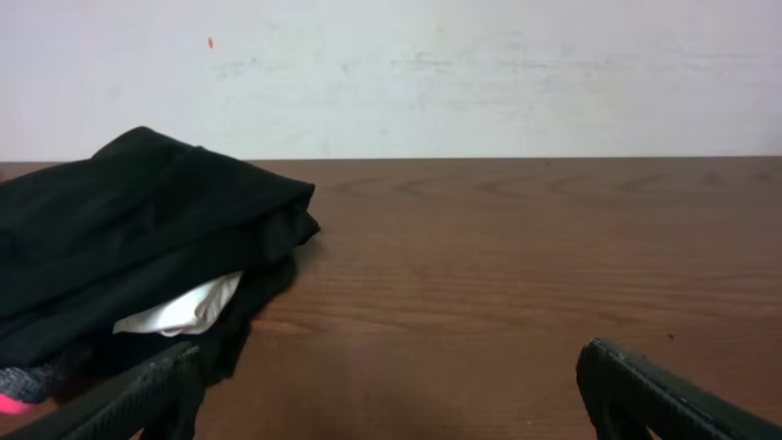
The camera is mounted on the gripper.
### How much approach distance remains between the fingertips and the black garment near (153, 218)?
Along where the gripper points, the separation between its tips and the black garment near (153, 218) is 18.0 centimetres.

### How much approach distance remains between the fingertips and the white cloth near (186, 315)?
Along where the gripper points, the separation between its tips and the white cloth near (186, 315) is 12.1 centimetres.

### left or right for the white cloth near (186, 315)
In this image, the white cloth near (186, 315) sits on the gripper's left.

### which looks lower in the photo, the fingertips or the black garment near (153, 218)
The fingertips are lower in the photo.

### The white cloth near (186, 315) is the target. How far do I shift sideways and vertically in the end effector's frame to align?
The sideways and vertical offset from the gripper's axis to the white cloth near (186, 315) is 12.7 centimetres to the left and 8.7 centimetres down.

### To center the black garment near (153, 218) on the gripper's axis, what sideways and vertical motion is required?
The in-plane displacement from the gripper axis to the black garment near (153, 218) amounts to 17.0 centimetres to the left and 4.9 centimetres down.

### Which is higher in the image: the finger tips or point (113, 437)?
In the image, the finger tips appear higher than point (113, 437).

